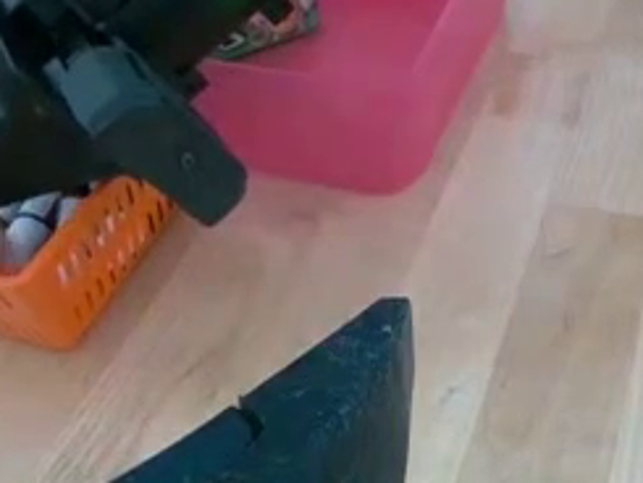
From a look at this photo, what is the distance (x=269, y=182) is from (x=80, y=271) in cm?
9.7

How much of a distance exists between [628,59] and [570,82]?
0.118 ft

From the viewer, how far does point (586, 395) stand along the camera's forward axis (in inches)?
11.41

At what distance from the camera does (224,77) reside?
0.358 m

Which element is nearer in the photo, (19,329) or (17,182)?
(17,182)

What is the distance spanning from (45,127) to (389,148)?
0.131 meters

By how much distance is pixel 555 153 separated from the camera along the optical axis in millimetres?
373

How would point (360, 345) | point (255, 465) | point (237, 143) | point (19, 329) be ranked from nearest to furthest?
point (255, 465)
point (360, 345)
point (19, 329)
point (237, 143)

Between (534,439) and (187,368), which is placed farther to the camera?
(187,368)

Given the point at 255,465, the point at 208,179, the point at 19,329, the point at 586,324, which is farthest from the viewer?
the point at 19,329

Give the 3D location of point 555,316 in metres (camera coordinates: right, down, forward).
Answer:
(0.089, 0.029, 0.315)

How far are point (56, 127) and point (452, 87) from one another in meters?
0.177

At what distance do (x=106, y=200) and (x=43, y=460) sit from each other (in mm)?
92

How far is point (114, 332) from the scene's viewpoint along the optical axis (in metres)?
0.352

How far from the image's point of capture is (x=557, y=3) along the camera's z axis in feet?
1.484

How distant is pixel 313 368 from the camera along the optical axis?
3.38 inches

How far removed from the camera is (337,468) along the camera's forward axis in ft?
0.241

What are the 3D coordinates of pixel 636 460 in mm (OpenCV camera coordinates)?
(103, 72, 270)

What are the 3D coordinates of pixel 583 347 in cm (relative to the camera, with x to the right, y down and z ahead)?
(9.6, 3.9, 30.2)

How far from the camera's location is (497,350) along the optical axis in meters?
0.310

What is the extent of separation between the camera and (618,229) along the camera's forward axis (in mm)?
336

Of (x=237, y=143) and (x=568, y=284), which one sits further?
(x=237, y=143)

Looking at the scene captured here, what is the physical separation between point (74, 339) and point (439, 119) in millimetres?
176
